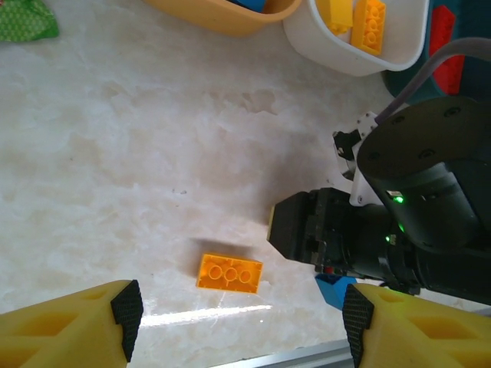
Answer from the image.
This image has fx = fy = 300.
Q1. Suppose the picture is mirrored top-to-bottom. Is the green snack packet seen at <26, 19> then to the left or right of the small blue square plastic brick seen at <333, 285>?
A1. left

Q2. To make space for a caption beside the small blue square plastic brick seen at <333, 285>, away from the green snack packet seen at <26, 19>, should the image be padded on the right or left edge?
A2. right

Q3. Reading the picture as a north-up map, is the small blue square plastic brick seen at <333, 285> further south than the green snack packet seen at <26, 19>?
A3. yes

